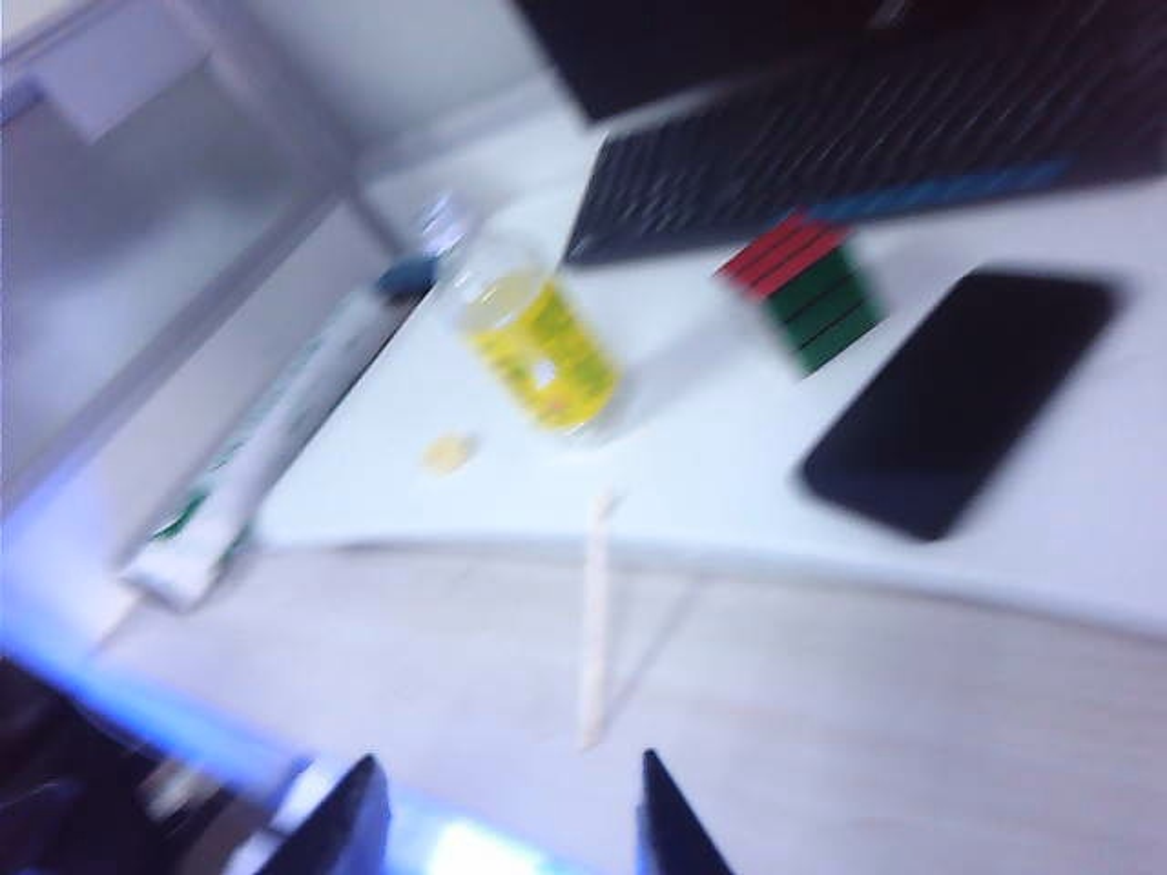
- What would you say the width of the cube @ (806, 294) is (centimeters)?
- ~5 centimeters.
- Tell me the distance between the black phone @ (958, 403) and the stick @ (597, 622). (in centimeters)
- ~24 centimeters.
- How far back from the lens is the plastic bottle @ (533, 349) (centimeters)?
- ~47 centimeters.
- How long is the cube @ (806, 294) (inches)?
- ~3 inches.
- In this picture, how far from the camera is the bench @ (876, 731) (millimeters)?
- ~366 millimeters.
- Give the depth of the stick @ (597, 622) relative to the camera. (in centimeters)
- ~50 centimeters.
